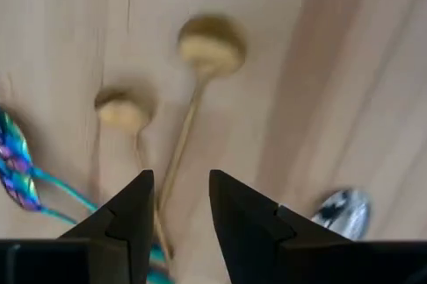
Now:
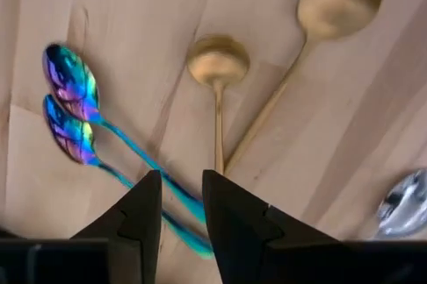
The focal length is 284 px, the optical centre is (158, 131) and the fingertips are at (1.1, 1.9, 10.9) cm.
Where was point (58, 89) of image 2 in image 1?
out of view
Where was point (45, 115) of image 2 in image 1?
out of view
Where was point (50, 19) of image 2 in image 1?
out of view
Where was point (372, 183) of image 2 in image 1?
[302, 202]
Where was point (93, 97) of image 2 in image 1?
[27, 152]
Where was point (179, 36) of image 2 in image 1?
[90, 84]
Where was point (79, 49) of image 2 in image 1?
[11, 107]
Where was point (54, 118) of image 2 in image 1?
[4, 171]
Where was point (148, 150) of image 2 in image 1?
[88, 192]
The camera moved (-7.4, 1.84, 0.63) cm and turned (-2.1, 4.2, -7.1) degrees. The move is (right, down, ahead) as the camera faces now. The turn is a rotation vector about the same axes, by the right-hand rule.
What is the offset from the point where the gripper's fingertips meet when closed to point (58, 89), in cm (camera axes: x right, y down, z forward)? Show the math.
Same point in image 1: out of view, so can't triangulate
Depth by eye ≈ 22.1 cm
Right of the camera = (x − centre x) × depth / focal length = (58 − 158) × 22.1 / 284 = -7.8 cm
Down from the camera = (y − centre y) × depth / focal length = (89 − 131) × 22.1 / 284 = -3.3 cm
Offset = (right, down, depth) − fingertips = (-7.8, -3.3, 22.1) − (1.1, 1.9, 10.9) = (-8.9, -5.2, 11.2) cm
Would the fingertips close on that exact spot? no
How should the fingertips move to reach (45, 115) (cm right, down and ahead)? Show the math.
Same point in image 1: out of view, so can't triangulate
Depth by eye ≈ 23.9 cm
Right of the camera = (x − centre x) × depth / focal length = (45 − 158) × 23.9 / 284 = -9.5 cm
Down from the camera = (y − centre y) × depth / focal length = (115 − 131) × 23.9 / 284 = -1.3 cm
Offset = (right, down, depth) − fingertips = (-9.5, -1.3, 23.9) − (1.1, 1.9, 10.9) = (-10.6, -3.2, 13.0) cm
Would the fingertips close on that exact spot? no
